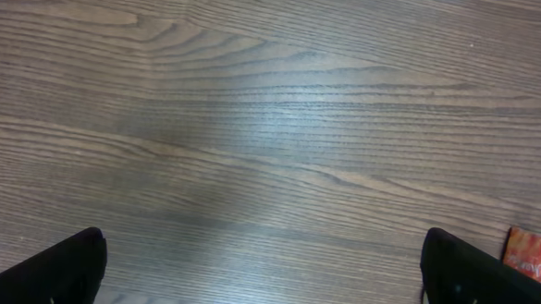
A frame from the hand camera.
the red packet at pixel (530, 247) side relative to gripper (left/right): right
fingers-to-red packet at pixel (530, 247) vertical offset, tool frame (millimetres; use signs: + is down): +170
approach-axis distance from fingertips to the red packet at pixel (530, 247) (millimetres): 163
